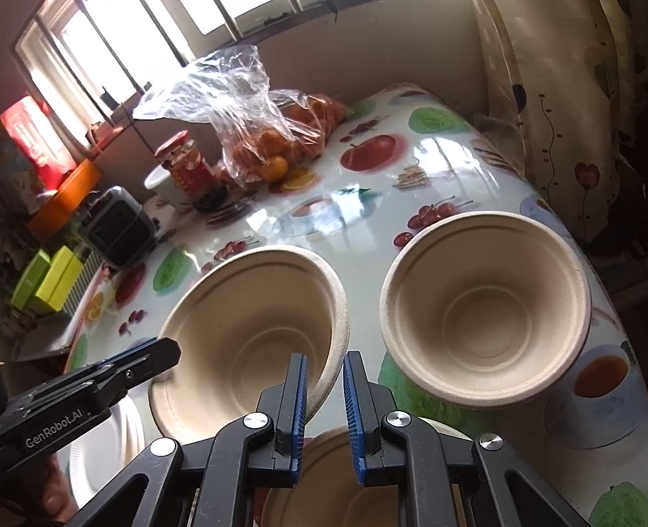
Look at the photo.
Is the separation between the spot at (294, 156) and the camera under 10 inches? no
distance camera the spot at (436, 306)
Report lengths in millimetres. 201 millimetres
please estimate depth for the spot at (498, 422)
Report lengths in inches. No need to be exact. 6 inches
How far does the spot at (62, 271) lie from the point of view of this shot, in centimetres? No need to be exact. 52 centimetres
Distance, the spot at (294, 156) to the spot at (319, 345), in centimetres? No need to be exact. 32 centimetres
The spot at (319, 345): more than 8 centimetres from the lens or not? yes
